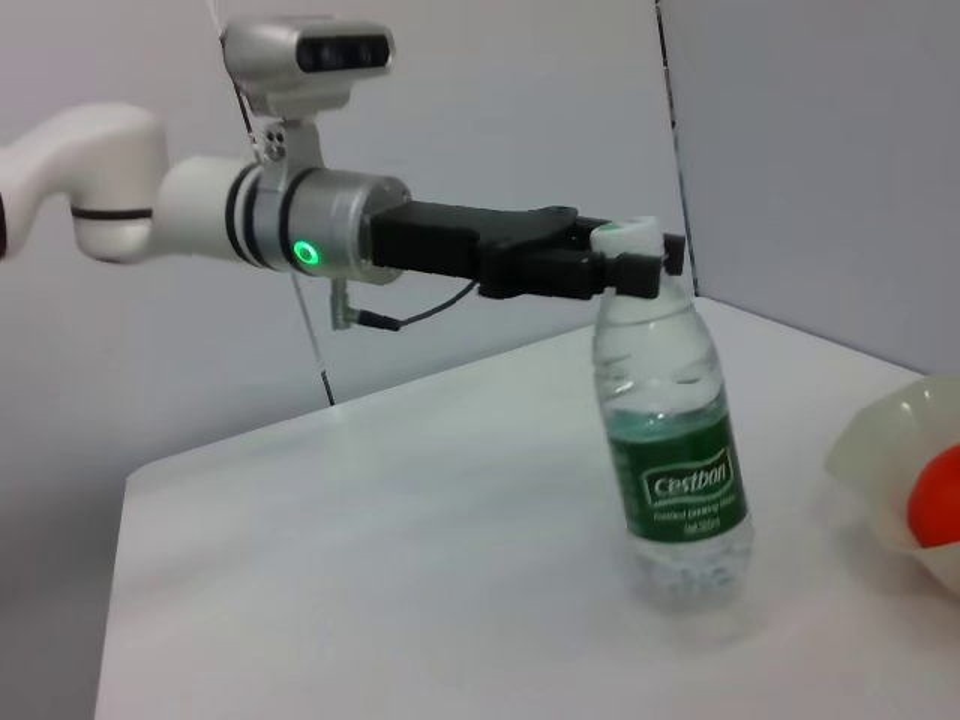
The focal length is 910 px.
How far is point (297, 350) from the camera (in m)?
0.862
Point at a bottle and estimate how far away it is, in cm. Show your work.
Location: (662, 396)
Endpoints: (612, 455), (730, 432)
Size in the image = √((730 − 612)² + (455 − 432)²) = 120 px
Real size ≈ 5.7 cm
Distance from the camera = focal length × real size ÷ size in the image = 910 × 5.7 ÷ 120 = 43.2 cm
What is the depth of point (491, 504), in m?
0.632
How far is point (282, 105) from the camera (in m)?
0.439
